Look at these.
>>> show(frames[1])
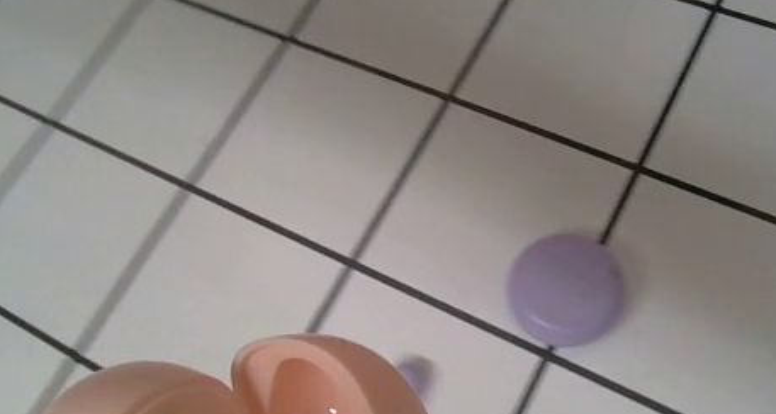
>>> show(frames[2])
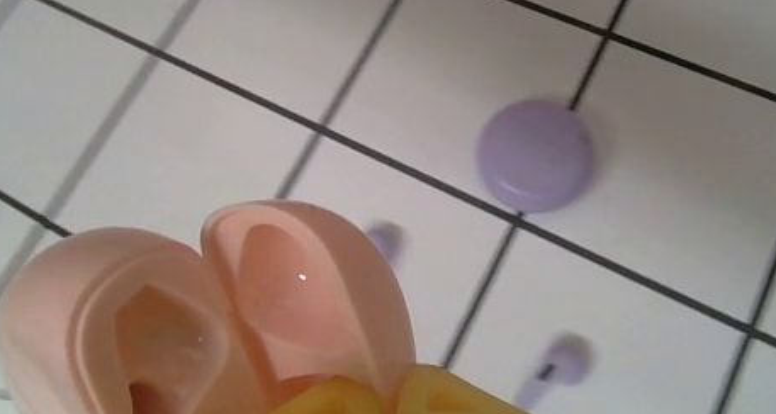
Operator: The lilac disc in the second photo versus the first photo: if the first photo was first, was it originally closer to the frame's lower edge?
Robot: yes
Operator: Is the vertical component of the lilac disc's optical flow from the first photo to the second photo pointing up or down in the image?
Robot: up
